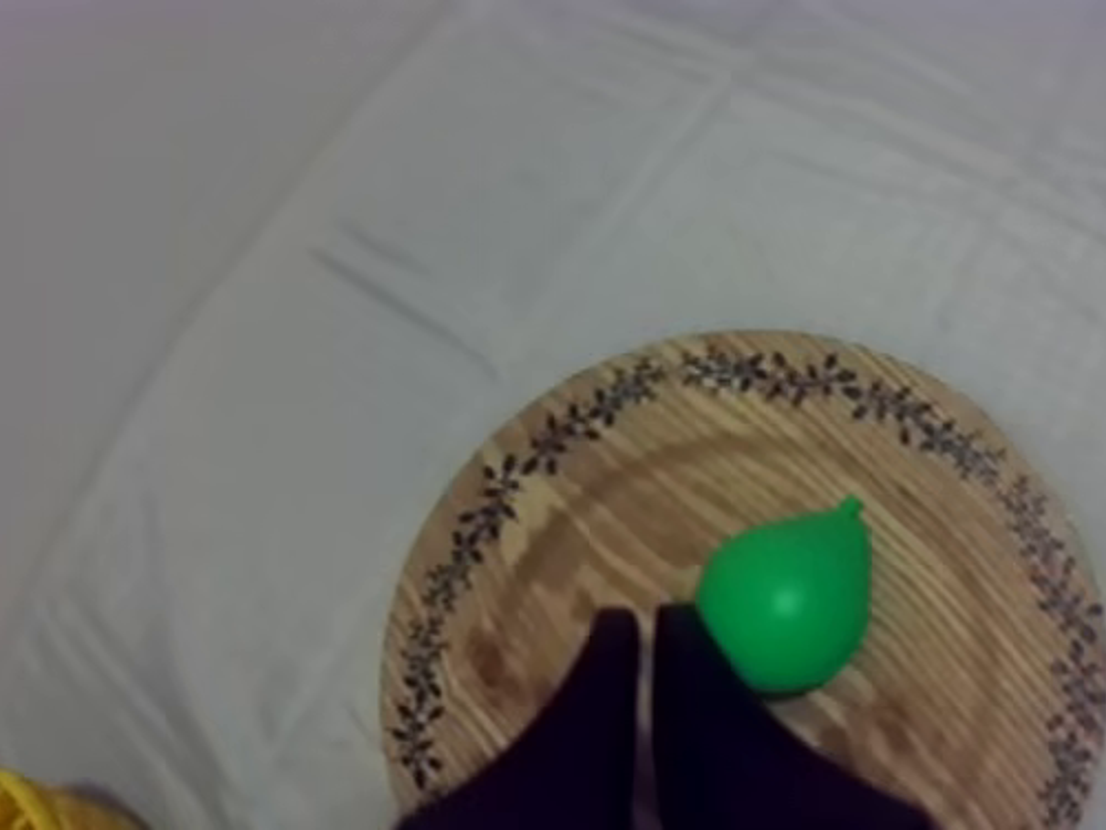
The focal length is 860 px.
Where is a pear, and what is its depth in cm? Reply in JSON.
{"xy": [787, 603], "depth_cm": 32.6}
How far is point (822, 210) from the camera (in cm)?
43.9
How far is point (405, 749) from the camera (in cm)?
38.4
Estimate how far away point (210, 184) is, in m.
0.45
